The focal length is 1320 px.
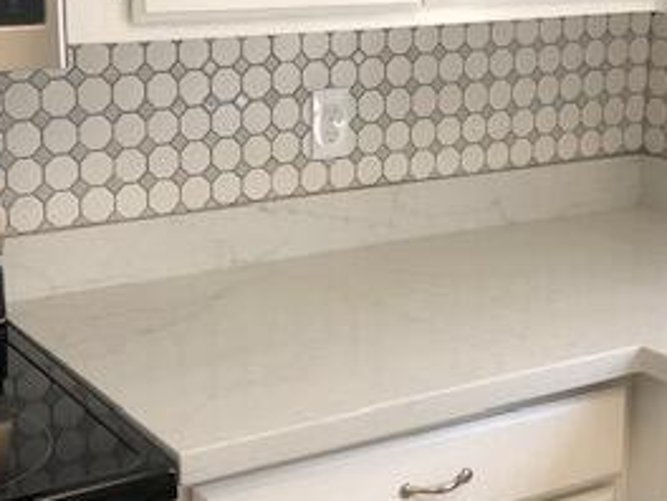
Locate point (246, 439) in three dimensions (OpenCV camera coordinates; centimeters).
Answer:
(-10, 21, 150)

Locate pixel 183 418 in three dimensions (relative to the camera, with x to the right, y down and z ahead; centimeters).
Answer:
(-18, 20, 154)

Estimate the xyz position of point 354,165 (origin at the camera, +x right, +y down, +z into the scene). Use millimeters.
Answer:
(36, -146, 2267)

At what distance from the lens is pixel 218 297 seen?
6.58ft

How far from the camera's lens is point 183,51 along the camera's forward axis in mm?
2036

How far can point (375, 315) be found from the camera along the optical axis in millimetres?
1940

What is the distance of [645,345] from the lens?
183 centimetres

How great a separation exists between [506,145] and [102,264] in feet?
2.71

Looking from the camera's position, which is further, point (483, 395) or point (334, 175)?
point (334, 175)

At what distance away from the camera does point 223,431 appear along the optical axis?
1.51 m

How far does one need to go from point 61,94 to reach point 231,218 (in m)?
0.36

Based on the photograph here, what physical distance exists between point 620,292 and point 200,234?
0.67 meters

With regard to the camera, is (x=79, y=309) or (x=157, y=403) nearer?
(x=157, y=403)

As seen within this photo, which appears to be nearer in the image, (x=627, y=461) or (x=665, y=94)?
(x=627, y=461)

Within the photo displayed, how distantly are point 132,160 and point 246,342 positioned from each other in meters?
0.39

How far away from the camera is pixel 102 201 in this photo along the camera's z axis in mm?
2009

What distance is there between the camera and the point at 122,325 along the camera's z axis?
1.87 m

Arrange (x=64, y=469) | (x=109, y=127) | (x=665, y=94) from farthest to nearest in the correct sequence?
(x=665, y=94) → (x=109, y=127) → (x=64, y=469)

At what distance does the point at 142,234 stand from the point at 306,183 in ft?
1.04

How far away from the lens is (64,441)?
1497mm

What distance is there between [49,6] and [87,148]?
1.49 ft

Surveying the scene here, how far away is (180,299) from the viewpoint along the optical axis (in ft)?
6.53

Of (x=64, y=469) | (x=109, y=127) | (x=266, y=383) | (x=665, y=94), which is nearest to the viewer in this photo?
(x=64, y=469)
